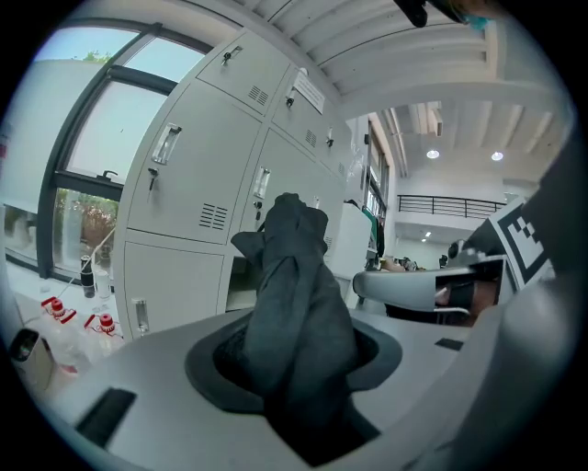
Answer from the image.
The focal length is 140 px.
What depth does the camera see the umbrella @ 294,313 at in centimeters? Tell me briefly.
Roughly 7.5 centimeters from the viewpoint.
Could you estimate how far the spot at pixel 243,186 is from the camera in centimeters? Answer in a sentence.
The spot at pixel 243,186 sits about 38.3 centimeters away.
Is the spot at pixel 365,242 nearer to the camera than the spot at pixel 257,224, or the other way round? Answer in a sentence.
I'd say the spot at pixel 257,224.
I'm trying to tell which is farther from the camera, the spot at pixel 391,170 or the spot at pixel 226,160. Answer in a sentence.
That would be the spot at pixel 391,170.
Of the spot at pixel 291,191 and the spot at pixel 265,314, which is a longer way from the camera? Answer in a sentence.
I'd go with the spot at pixel 291,191.
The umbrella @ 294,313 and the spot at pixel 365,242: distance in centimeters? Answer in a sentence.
It comes to 113.9 centimeters.
